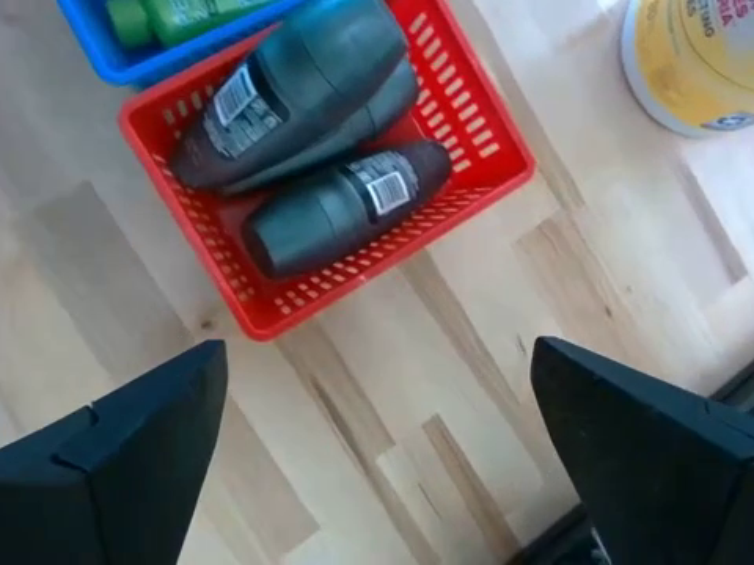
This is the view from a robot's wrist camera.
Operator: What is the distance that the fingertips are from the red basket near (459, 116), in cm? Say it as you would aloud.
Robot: nineteen centimetres
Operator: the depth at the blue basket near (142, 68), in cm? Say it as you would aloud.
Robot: twenty-one centimetres
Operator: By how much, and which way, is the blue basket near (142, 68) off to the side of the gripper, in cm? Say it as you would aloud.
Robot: left nine centimetres
